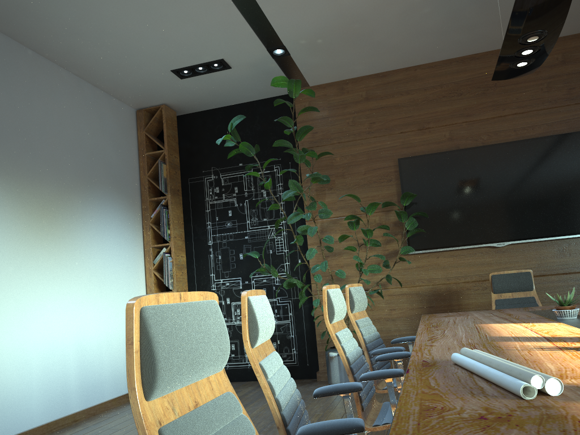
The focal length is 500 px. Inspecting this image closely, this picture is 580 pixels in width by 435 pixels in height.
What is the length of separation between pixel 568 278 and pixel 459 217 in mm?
1320

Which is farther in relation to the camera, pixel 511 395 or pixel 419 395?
pixel 419 395

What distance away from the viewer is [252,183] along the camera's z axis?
6.70 meters

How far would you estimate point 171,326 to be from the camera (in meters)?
1.06

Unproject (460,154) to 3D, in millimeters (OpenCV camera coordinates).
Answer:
(1981, -998, 5839)

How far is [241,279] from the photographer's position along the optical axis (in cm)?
664

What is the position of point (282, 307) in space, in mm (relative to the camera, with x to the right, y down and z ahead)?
(-98, 858, 6463)

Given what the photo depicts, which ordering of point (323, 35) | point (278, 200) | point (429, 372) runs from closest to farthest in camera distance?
point (429, 372)
point (323, 35)
point (278, 200)

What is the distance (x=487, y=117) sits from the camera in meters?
5.86

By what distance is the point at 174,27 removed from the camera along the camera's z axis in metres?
4.81

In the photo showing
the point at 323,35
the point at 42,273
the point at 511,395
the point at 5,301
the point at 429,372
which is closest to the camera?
the point at 511,395

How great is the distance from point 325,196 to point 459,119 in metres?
1.82

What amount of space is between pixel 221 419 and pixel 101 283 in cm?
488

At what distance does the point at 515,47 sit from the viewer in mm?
3220

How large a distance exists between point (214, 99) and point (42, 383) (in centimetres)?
397

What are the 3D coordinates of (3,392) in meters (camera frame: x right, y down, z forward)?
(-2.41, 1.28, 4.23)

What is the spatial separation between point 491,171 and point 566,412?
5112 millimetres

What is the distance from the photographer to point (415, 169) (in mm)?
5966

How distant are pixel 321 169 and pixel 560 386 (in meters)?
5.30

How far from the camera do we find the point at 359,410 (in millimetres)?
2517

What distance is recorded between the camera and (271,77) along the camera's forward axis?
6.10 m

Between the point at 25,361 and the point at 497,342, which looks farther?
the point at 25,361

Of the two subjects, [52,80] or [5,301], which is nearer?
[5,301]
